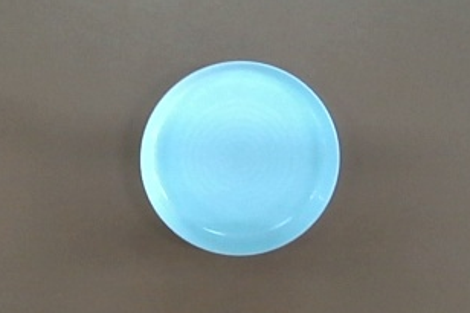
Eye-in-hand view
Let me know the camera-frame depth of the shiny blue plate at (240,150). 56.4 cm
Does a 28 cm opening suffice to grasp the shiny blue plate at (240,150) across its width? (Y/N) Y
